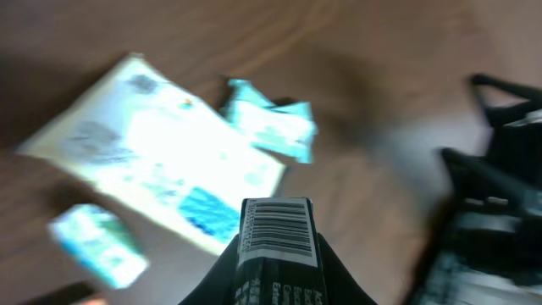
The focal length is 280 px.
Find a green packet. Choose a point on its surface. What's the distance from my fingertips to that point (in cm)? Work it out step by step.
Where the fingertips would meet: pixel (270, 250), depth ≈ 9.5 cm
Green packet: pixel (89, 232), depth ≈ 21.3 cm
Forward = object depth - fingertip depth = 21.3 - 9.5 = 11.8 cm
Right of the fingertips ≈ -14.3 cm
Down from the fingertips ≈ 2.8 cm
Distance = √(forward² + right² + down²) = √(11.8² + (-14.3)² + 2.8²) = 18.8 cm
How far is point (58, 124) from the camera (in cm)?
25.8
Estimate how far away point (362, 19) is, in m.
0.476
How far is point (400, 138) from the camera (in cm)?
46.2
